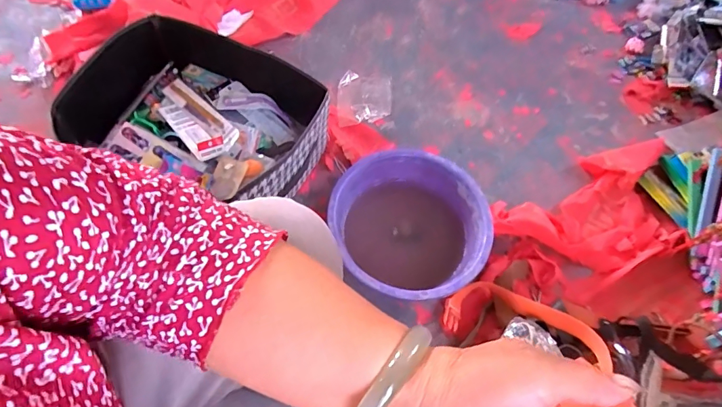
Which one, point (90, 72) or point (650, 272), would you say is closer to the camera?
point (650, 272)

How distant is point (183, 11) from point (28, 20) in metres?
0.572

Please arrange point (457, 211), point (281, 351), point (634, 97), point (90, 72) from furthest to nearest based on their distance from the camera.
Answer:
1. point (634, 97)
2. point (90, 72)
3. point (457, 211)
4. point (281, 351)

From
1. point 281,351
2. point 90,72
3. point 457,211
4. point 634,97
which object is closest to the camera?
point 281,351

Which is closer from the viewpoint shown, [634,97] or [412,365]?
[412,365]

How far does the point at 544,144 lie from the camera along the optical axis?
1.044m

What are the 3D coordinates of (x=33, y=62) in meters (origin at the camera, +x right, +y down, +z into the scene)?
(-0.793, -0.342, 1.055)

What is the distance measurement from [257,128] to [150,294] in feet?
2.234

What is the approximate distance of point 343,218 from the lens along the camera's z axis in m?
0.820

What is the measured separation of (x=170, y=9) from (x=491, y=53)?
79.0cm

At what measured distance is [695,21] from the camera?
111.0cm

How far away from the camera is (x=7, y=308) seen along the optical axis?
185mm

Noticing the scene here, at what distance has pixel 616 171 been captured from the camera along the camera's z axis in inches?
37.33

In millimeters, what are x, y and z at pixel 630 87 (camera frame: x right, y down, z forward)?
(696, -298, 1124)

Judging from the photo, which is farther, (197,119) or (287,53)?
(287,53)

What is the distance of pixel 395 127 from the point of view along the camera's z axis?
101.7 cm

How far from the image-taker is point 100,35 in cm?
93.6

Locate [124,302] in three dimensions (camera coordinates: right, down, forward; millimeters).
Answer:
(-134, 56, 248)

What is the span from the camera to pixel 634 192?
96.4cm

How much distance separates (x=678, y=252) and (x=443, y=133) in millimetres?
537

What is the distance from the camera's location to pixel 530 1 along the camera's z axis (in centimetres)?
130.1

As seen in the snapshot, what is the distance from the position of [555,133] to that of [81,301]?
1060mm

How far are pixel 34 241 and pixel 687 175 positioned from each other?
112.9 centimetres
